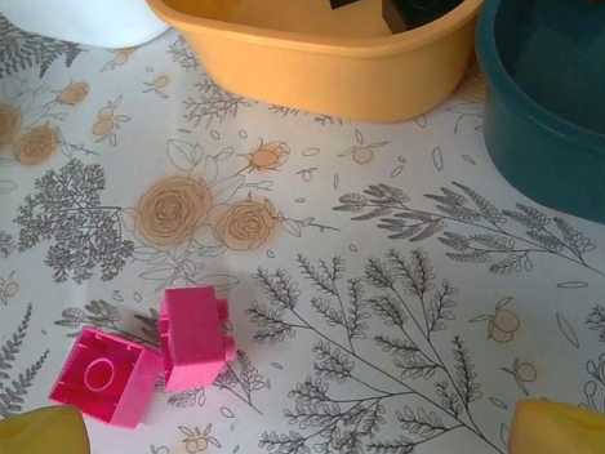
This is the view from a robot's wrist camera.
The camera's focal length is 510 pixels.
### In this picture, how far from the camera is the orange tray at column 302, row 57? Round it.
about 8 in

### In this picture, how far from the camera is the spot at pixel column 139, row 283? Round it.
about 9 in

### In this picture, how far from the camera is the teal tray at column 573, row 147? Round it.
about 6 in

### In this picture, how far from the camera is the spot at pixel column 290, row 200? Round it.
about 9 in

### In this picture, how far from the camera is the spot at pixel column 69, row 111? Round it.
about 12 in

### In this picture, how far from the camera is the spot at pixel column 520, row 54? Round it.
about 10 in

